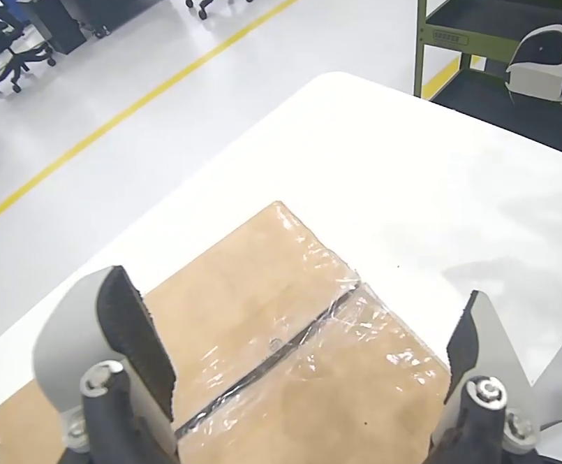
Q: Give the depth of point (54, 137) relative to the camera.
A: roughly 2251mm
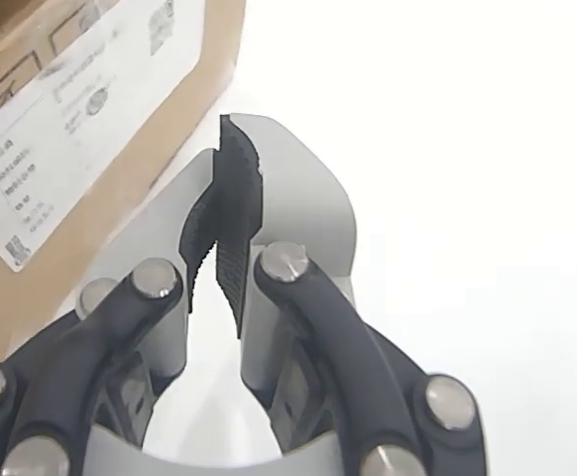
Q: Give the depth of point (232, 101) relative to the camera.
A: roughly 300mm
